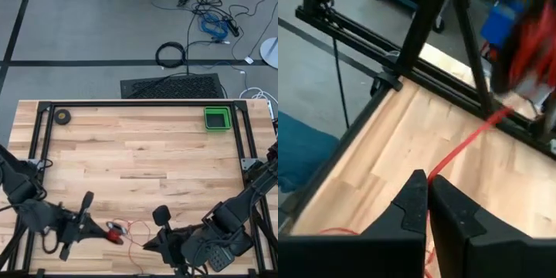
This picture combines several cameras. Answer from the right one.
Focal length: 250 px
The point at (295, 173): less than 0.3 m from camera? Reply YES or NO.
NO
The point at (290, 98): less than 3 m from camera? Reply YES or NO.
YES
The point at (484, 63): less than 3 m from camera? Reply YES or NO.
YES
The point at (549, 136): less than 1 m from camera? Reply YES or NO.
YES
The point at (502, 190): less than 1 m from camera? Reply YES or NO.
YES
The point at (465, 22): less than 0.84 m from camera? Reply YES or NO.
YES
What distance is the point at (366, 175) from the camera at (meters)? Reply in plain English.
0.40 m from the camera.
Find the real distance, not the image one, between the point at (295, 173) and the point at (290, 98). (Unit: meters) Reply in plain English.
Straight line: 0.99 m.
